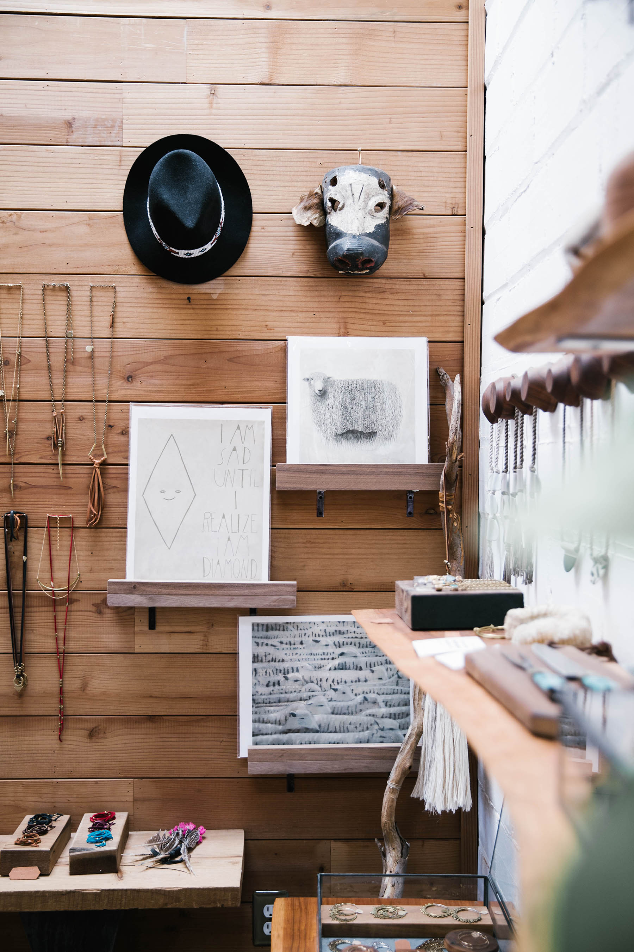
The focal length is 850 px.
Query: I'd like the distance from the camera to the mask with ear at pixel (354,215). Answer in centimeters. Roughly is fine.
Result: About 176 cm.
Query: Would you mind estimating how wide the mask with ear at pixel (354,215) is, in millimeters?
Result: roughly 269 mm
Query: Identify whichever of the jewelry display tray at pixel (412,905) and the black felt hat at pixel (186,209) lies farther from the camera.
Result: the black felt hat
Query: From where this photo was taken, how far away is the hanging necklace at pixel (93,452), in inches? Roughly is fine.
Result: Around 75 in.
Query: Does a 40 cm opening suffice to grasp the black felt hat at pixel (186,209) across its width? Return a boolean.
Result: True
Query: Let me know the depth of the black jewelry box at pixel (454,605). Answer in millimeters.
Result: I'd estimate 1368 mm.
